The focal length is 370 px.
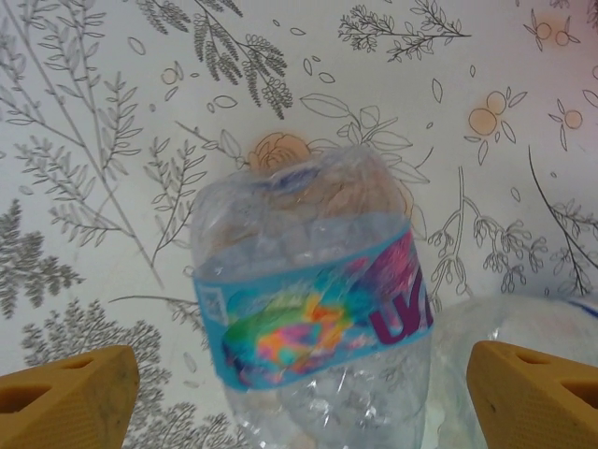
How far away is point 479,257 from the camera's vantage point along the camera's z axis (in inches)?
6.44

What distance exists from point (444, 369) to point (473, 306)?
3.2 centimetres

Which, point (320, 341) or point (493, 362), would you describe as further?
point (320, 341)

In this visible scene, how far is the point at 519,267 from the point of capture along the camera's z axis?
16.6 cm

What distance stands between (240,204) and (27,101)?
0.101 m

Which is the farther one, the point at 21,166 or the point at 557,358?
the point at 21,166

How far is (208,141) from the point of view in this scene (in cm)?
14.9

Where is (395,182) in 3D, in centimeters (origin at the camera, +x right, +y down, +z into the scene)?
(4.3, -1.8, 15.7)

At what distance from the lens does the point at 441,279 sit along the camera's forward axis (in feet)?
0.534

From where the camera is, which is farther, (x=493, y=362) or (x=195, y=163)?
(x=195, y=163)

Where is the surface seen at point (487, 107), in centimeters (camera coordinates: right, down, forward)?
(8.3, -5.1, 15.8)

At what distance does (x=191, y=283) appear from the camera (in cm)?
15.3

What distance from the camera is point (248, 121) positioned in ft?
0.490

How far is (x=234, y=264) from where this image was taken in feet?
0.340

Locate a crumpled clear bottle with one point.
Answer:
(313,326)

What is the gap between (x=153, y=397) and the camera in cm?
15.6

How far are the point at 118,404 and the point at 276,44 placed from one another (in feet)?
0.442
